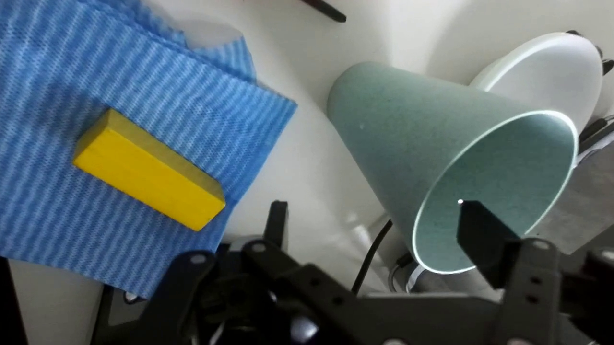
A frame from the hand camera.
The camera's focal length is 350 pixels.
> Give the 3D distance separating the blue cloth at (52, 206) and the yellow cube at (148, 175). (in cm) Roughly is fine. Answer in JSON.
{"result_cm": 7}
> 2 cm wide hole, the yellow cube pass or not
Answer in JSON.
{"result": false}
> Tell me the actual length of the yellow cube. (in cm) Roughly is fine. Answer in JSON.
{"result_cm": 8}
> For this image, determine the depth of the blue cloth. (in cm) Roughly is fine. Answer in JSON.
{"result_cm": 21}
